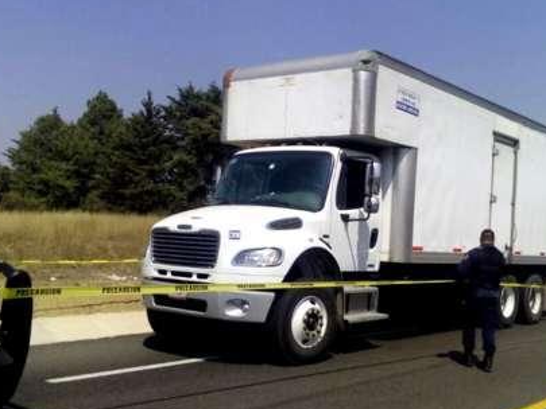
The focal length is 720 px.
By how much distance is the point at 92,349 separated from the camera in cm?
935

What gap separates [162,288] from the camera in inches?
321

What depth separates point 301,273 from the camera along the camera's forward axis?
8.56m

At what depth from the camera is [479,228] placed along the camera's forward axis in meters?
12.0

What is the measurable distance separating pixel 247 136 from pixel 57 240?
45.6 feet

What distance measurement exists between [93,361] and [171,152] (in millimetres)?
60517

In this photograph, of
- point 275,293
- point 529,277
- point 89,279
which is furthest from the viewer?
point 89,279

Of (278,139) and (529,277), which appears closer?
(278,139)

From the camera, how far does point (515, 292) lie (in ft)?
44.6

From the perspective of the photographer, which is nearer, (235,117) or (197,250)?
(197,250)

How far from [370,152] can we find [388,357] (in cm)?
285

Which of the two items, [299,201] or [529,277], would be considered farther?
[529,277]

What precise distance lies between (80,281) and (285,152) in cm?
860

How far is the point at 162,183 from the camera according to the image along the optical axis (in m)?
67.9

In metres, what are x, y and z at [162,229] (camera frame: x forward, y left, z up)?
(8.84, 1.32, -0.30)

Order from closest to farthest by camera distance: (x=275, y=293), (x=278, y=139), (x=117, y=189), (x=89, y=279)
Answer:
(x=275, y=293) → (x=278, y=139) → (x=89, y=279) → (x=117, y=189)

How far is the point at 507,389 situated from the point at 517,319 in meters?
7.10

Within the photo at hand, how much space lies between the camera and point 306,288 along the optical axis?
8417mm

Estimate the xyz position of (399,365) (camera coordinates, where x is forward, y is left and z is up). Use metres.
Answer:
(8.77, -1.55, -1.98)

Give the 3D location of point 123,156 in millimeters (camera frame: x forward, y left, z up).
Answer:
(66232, 13345, 4268)

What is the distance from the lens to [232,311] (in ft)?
26.4

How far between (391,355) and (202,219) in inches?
123

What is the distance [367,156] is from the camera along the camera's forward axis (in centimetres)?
945
